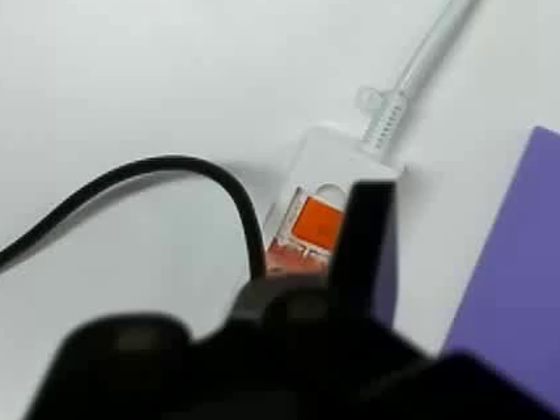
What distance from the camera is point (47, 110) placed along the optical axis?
1.715 ft

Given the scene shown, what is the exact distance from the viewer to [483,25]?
0.471m

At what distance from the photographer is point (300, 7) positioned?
0.487m

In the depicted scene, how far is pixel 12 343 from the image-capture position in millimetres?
551

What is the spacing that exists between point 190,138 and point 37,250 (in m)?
0.100

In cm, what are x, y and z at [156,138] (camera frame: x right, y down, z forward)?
(-6.1, -3.8, 51.4)

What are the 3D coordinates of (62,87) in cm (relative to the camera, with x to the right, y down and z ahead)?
(-10.8, -6.4, 51.9)

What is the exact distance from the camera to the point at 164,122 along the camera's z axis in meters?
0.512

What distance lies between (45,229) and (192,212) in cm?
7.2

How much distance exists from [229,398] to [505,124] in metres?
0.386

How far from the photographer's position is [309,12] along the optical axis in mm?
486

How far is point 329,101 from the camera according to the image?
492 millimetres

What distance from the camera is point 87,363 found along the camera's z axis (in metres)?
0.112

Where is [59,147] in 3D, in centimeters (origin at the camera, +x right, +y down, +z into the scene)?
(-11.0, -3.4, 52.5)

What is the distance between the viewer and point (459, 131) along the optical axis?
0.484 metres

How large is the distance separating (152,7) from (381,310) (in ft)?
1.288

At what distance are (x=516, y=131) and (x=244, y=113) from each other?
0.458 feet

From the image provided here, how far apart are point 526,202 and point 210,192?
0.163 m

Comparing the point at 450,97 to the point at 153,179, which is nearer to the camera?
the point at 450,97
